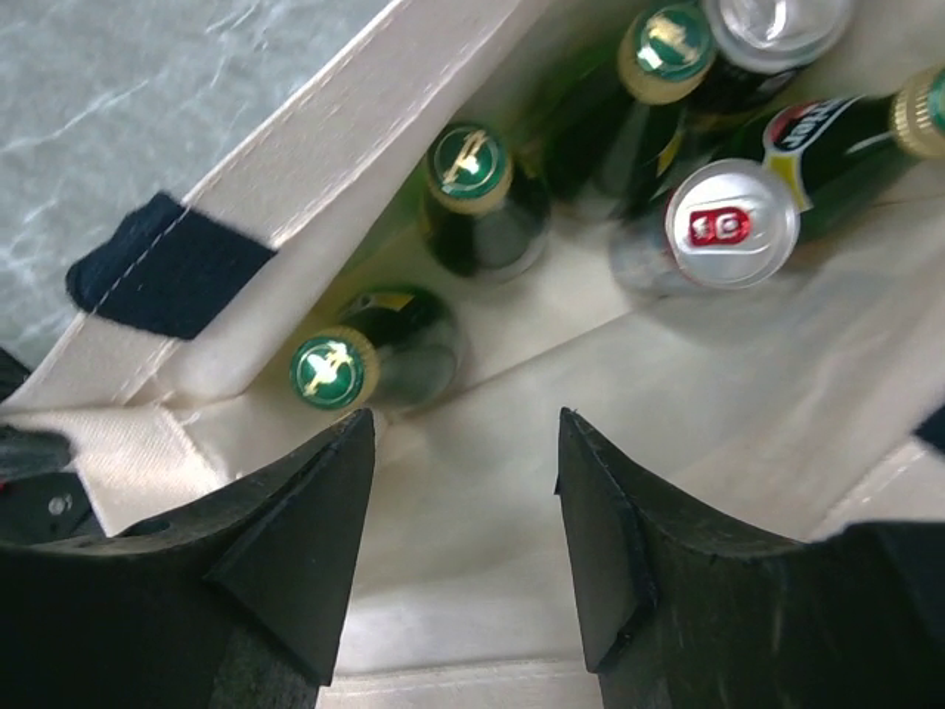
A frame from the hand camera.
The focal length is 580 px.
Tell me if the red-marked can near 719,232 would slide into a 9.8cm opening without touching the sides. -> yes
Which is nearer to the camera, would you say: the green bottle near 612,146 or the bag near 775,398? -> bag
Looking at this photo, what's the depth of the red-marked can near 719,232 in centimetres? -> 23.1
distance the Perrier bottle near 837,151 and the green bottle near 612,146
Use centimetres. -> 8.6
